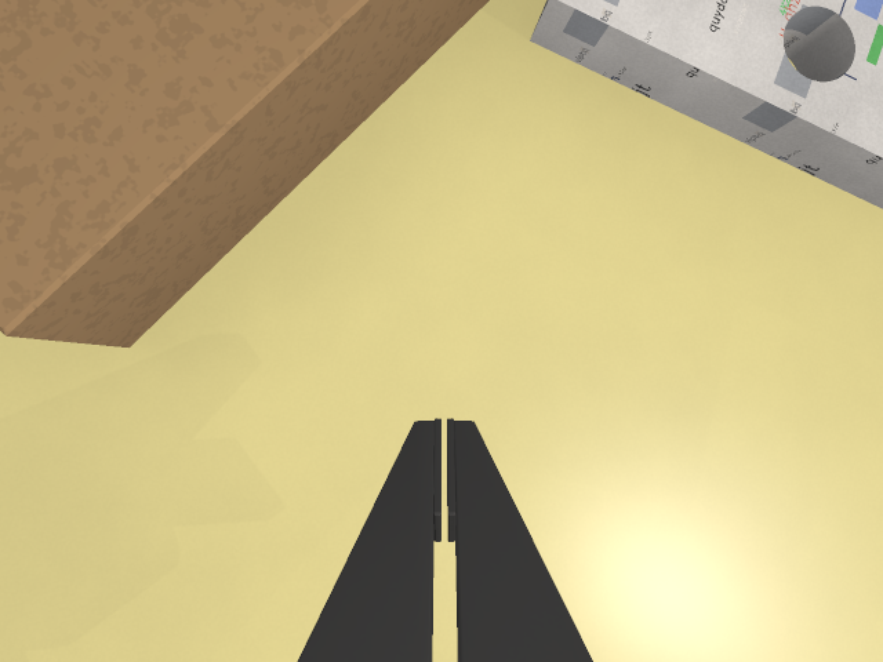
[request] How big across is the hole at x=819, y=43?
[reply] ~20 millimetres
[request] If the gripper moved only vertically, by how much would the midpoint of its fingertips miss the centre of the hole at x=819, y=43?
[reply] ~139 millimetres
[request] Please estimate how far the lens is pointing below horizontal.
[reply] ~82°
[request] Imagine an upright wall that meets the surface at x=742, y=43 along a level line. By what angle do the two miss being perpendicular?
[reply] ~0°
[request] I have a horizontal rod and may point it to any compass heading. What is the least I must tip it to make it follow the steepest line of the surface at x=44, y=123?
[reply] ~0°
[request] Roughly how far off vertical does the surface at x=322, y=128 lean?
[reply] ~0°
